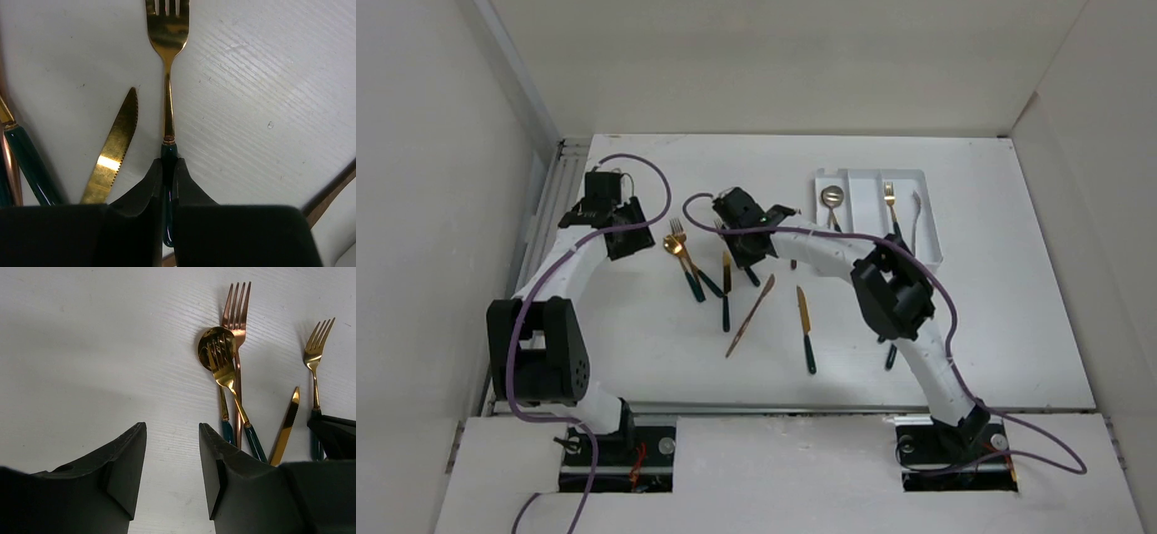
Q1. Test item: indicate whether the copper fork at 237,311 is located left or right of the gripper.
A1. right

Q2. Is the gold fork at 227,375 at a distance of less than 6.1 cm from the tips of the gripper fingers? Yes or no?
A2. no

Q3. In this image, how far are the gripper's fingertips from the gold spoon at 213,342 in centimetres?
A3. 10.4

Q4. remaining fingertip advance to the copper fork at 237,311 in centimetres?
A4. 12.5

